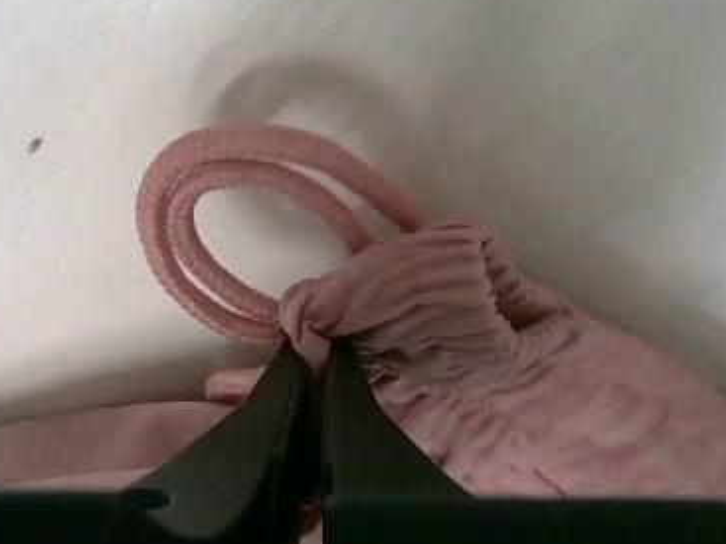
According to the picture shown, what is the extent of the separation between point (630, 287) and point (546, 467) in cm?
4.7

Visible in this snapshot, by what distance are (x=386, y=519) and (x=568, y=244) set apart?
140mm

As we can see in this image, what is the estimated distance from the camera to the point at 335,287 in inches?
5.60

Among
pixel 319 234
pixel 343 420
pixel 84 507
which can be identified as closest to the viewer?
pixel 84 507

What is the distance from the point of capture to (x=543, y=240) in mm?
164

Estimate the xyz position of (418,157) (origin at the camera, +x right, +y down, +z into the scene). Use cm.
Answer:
(1.1, -2.2, 15.1)

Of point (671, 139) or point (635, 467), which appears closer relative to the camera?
point (671, 139)

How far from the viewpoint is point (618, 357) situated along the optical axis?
0.570 ft

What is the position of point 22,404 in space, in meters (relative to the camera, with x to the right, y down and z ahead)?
(-0.090, 0.035, 0.202)

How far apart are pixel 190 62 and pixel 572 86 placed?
0.069m

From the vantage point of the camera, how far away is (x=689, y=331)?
0.599 ft

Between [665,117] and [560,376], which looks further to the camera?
[560,376]

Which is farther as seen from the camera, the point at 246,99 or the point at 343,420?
the point at 246,99

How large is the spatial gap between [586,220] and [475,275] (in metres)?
0.032

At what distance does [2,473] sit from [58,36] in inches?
4.59

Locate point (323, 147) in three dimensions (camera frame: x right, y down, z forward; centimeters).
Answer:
(-0.7, -2.3, 14.1)

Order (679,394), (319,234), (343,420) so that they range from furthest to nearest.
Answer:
(679,394)
(319,234)
(343,420)

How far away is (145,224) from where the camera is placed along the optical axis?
5.87 inches

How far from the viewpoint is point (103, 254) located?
0.549 ft

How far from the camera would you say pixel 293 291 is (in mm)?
144

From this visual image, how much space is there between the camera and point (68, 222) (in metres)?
0.162

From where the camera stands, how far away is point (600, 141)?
0.148m

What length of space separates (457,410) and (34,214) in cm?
9.9
